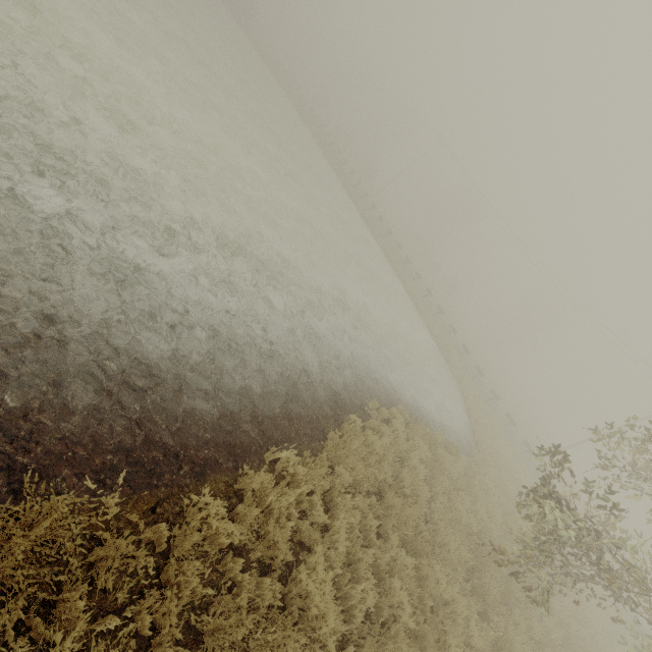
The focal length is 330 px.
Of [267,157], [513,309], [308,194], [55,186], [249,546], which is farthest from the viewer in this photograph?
[513,309]

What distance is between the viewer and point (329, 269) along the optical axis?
1472 cm

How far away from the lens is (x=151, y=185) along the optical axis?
774 centimetres

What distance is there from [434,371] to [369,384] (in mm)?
9902

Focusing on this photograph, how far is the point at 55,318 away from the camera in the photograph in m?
4.18

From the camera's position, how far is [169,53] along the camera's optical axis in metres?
15.4

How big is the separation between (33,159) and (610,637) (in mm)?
25203

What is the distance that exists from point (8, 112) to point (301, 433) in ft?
25.5

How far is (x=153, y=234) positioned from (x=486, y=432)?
17.4m

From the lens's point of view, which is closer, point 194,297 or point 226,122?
point 194,297

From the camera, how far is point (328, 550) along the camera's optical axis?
5.10 m

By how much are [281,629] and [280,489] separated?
1.76 meters

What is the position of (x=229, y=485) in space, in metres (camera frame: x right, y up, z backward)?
(-1.37, -2.28, -4.65)

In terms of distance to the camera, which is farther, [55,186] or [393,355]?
[393,355]

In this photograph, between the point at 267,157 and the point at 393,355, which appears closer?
the point at 393,355

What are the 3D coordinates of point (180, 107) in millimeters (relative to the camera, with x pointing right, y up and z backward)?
(-5559, 8368, -12484)

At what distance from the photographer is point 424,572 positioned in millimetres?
6184

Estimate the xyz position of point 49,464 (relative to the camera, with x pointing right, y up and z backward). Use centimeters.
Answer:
(-278, -139, -327)

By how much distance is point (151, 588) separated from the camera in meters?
3.33

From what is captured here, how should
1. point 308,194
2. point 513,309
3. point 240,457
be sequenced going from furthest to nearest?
1. point 513,309
2. point 308,194
3. point 240,457
